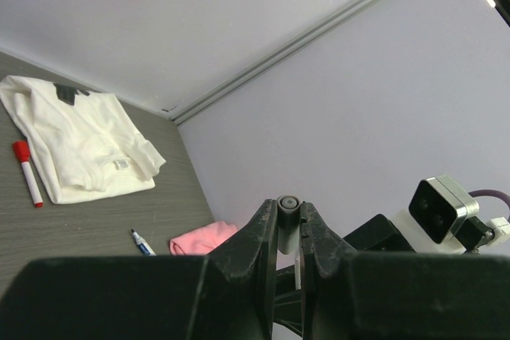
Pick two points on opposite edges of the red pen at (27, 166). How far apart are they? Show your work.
Real size ≈ 10.5 cm
Endpoints: (18, 141), (42, 206)
Apparent size = √((42 - 18)² + (206 - 141)²) = 69 px
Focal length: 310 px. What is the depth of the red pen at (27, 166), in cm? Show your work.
Depth = focal length × real size / apparent size = 310 × 10.5 / 69 = 47.2 cm
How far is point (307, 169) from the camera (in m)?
0.857
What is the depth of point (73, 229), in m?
0.470
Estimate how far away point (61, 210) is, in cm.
46.9
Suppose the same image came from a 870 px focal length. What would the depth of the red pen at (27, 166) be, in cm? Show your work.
Depth = focal length × real size / apparent size = 870 × 10.5 / 69 = 132.4 cm
